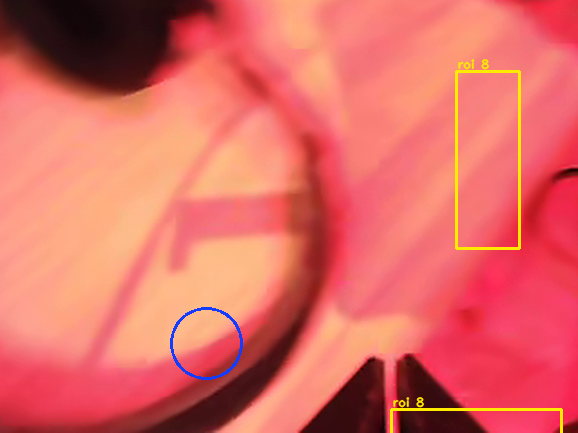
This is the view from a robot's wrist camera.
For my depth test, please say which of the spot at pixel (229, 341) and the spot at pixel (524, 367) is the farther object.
the spot at pixel (524, 367)
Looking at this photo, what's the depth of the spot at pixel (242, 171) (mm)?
~287 mm
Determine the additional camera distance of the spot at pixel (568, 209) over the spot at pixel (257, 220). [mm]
~173 mm
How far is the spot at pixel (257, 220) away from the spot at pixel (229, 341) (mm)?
~44 mm
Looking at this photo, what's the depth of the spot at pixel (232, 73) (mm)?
~306 mm
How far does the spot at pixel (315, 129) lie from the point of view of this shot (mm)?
~297 mm
